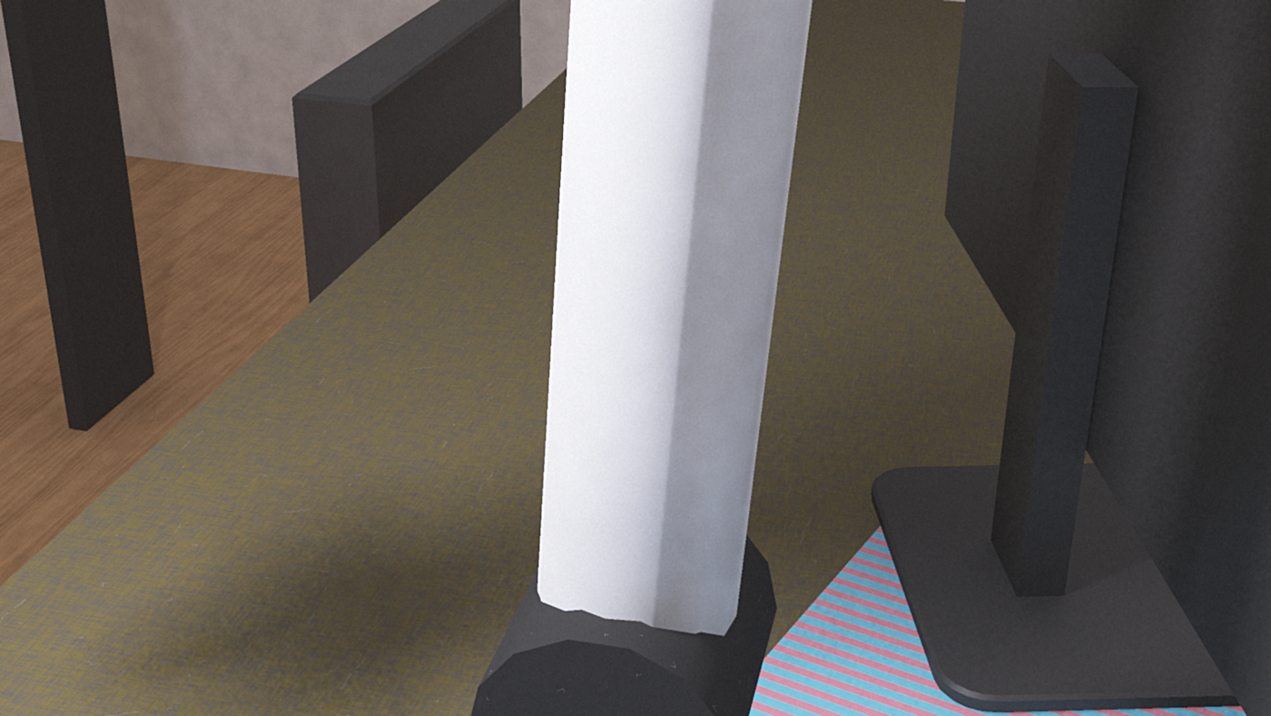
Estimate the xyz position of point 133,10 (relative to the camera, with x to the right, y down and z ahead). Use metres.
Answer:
(-1.210, -0.838, 4.010)

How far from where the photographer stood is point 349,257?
1.63 meters

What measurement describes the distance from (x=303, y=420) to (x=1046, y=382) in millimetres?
474

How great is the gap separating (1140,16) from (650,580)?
37.1 centimetres

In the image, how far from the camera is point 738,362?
51.4cm

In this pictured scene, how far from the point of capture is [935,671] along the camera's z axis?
80.2 centimetres

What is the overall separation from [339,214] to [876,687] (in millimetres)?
950

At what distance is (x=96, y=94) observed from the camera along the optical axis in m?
2.79

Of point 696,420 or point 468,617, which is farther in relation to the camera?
point 468,617

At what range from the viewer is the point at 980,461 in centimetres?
100.4

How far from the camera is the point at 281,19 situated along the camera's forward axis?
389.3cm

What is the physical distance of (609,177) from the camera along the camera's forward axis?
19.05 inches

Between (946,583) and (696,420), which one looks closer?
(696,420)

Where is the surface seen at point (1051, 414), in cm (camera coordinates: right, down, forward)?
(20.3, 2.8, 80.9)

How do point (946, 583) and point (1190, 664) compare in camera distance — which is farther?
point (946, 583)

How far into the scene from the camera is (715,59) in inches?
18.17

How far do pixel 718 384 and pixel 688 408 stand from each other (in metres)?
0.01

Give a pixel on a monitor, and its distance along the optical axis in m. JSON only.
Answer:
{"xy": [1108, 365], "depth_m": 0.787}
